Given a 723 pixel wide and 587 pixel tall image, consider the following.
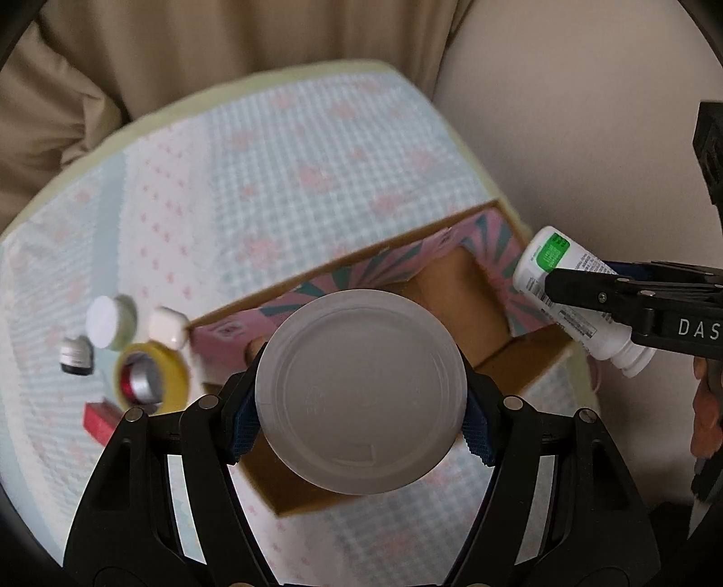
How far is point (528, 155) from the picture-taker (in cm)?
45.4

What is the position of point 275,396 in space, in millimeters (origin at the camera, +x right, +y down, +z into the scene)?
(-28, 38, 84)

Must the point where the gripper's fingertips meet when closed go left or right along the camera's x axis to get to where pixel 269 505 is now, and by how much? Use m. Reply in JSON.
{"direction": "left", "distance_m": 0.069}

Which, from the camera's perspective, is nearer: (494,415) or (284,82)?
(494,415)

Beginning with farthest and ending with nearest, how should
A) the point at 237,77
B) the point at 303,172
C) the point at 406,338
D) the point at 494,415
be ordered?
1. the point at 237,77
2. the point at 303,172
3. the point at 406,338
4. the point at 494,415

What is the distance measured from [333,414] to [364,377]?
0.016 metres

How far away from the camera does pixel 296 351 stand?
9.0cm

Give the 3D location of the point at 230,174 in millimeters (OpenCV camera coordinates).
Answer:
(-164, -135, 308)

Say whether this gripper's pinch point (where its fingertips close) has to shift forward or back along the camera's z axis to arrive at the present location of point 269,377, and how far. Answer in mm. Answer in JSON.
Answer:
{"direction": "back", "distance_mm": 45}

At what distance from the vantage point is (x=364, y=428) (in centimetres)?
8.1

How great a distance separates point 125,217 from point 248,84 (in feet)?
1.051

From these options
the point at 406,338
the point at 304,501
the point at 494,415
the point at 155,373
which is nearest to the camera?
the point at 494,415

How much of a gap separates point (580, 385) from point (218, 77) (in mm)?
818

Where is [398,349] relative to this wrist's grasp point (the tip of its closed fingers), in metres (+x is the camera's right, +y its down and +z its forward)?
(0.013, -0.012, -0.039)

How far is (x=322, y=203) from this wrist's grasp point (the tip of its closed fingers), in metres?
0.214

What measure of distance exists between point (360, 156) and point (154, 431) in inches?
13.61

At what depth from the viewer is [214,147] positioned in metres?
0.321

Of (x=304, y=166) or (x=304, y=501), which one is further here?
(x=304, y=166)

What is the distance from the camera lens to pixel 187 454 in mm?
50

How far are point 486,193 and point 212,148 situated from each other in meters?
0.382

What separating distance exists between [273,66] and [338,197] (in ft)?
1.465

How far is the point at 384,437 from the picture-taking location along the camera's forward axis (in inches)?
3.13

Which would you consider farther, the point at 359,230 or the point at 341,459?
the point at 359,230

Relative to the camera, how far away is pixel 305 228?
11.41 inches

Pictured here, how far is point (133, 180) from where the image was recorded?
0.971ft

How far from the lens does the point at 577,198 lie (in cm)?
37.8

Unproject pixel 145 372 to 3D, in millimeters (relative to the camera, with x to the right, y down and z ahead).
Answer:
(-231, 98, 222)
